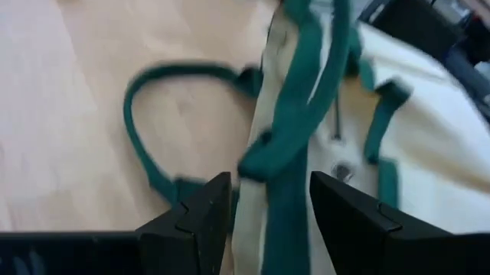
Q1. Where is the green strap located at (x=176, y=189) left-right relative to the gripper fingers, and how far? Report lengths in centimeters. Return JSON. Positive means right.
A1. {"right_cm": -5.0}

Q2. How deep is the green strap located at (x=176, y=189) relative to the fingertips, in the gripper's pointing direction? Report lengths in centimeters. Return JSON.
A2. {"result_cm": 2.6}

